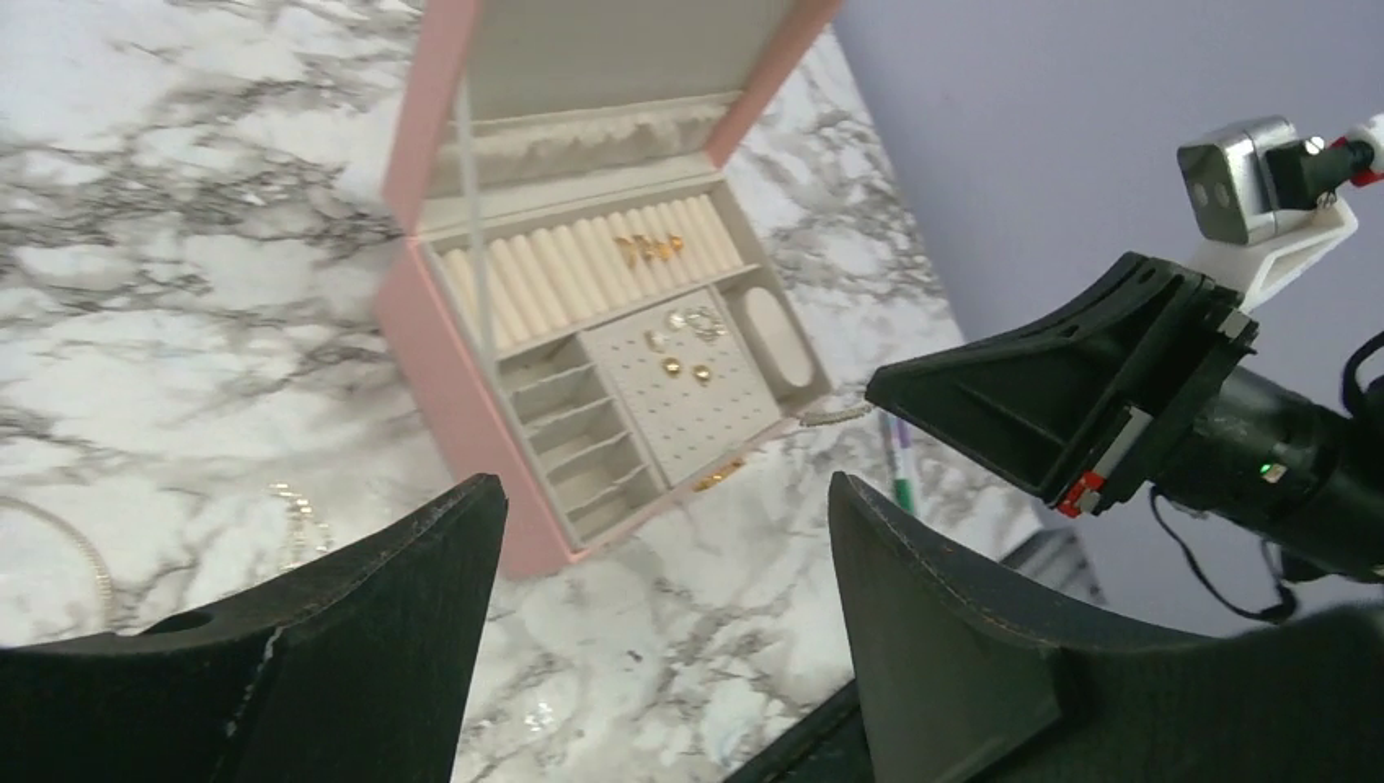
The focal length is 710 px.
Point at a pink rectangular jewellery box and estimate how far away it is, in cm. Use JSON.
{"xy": [598, 338], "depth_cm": 38.4}
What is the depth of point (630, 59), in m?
0.343
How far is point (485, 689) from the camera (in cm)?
36.4
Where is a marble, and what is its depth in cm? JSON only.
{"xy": [204, 384], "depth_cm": 33.0}
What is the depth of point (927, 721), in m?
0.087
